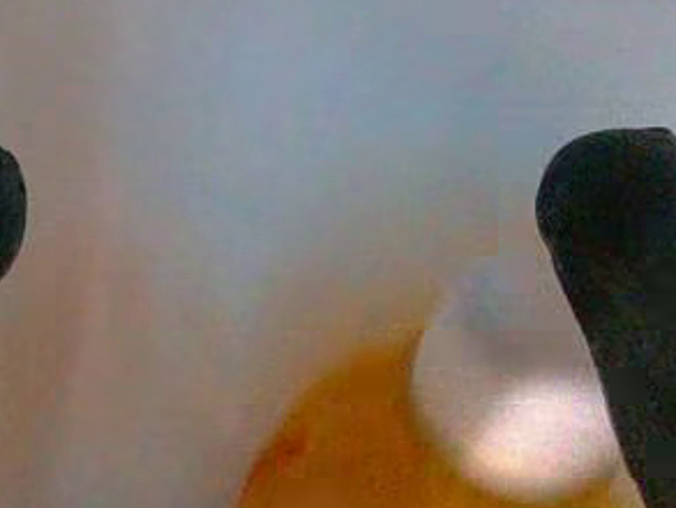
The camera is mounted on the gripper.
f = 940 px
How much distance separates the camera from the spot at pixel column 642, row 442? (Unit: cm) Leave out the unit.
8.7
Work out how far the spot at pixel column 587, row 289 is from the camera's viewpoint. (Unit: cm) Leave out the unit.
9.4
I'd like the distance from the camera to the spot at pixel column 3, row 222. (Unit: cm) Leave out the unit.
8.4
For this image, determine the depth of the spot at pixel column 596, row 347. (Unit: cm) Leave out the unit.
9.5
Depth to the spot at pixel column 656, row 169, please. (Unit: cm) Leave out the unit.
9.1
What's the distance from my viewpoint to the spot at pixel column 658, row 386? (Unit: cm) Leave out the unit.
8.3
